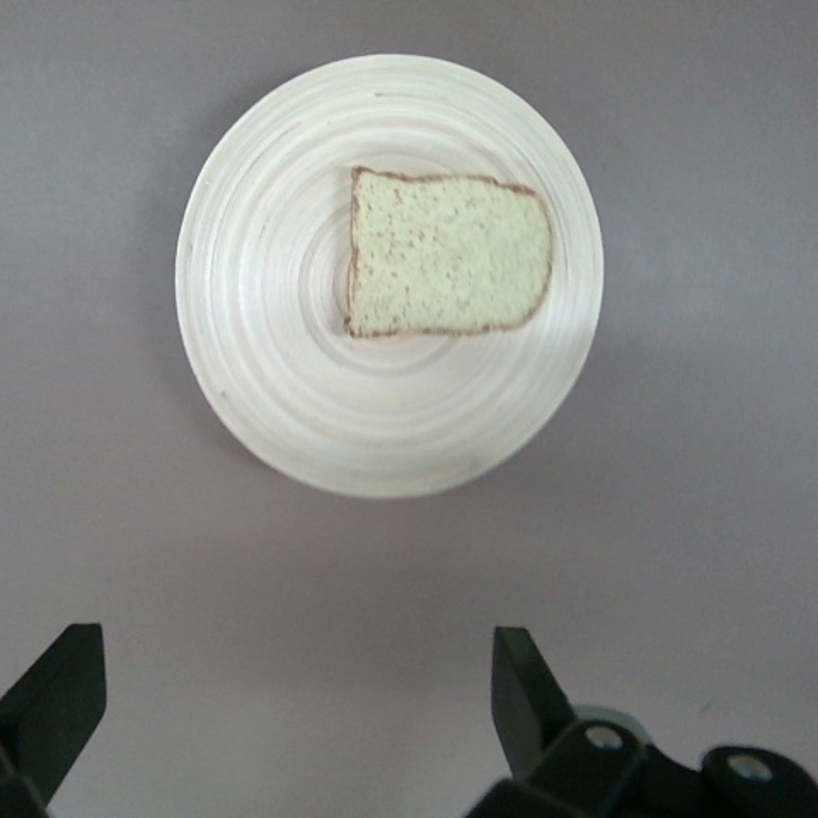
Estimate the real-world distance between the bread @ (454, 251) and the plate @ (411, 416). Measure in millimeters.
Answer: 126mm
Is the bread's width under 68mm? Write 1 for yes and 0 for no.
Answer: 0
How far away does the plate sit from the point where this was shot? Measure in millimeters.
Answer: 505mm
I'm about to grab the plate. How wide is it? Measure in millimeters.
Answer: 298mm
